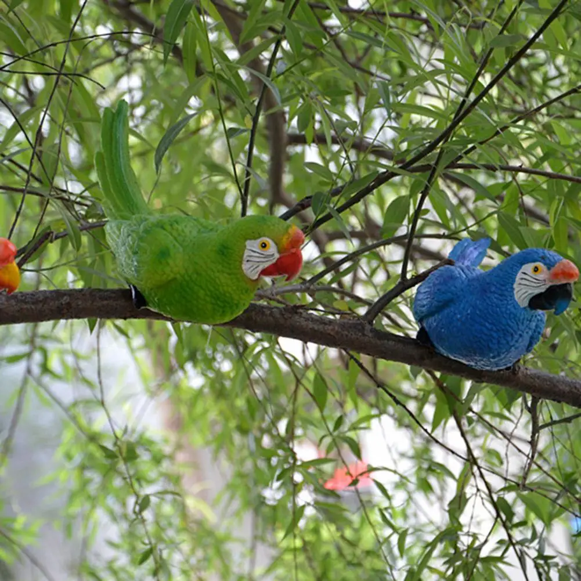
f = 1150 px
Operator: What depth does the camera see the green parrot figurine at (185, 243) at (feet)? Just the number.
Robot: 4.0
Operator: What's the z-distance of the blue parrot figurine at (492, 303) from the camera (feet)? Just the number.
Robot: 4.1
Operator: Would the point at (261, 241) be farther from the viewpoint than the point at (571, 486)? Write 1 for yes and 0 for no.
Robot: 0
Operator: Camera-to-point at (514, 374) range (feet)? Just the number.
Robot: 4.3
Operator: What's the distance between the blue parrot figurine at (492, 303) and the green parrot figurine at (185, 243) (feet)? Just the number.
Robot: 1.1
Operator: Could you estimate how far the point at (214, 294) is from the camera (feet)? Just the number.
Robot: 3.9
